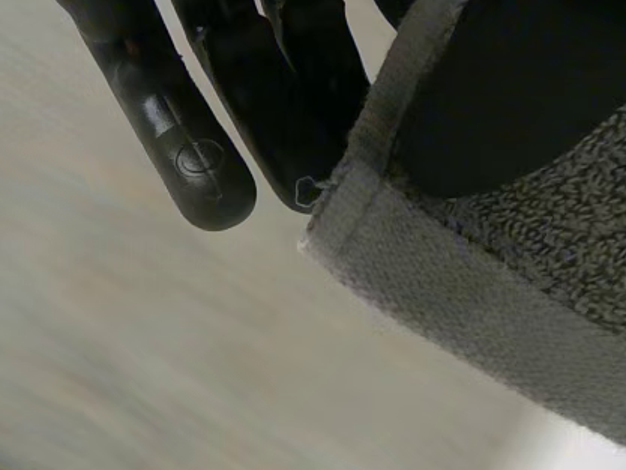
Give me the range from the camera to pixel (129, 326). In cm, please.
approx. 53.8 cm
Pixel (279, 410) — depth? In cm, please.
approx. 53.9 cm
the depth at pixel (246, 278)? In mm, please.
approx. 539 mm
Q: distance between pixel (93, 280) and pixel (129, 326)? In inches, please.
approx. 2.0 in
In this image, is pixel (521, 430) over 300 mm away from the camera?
yep
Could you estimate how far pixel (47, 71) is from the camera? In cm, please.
approx. 53.8 cm
